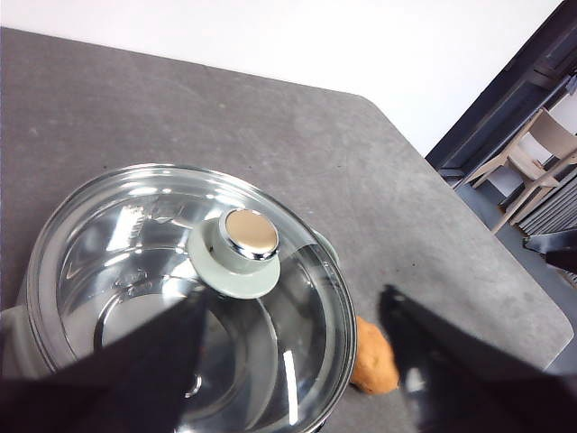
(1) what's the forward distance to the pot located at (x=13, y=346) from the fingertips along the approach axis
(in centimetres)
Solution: I'd say 8.4 centimetres.
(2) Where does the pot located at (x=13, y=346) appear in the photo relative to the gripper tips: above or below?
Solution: In the photo, the pot located at (x=13, y=346) is below the gripper tips.
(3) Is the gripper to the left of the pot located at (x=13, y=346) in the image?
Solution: Nope
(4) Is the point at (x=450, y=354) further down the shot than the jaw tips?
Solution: Yep.
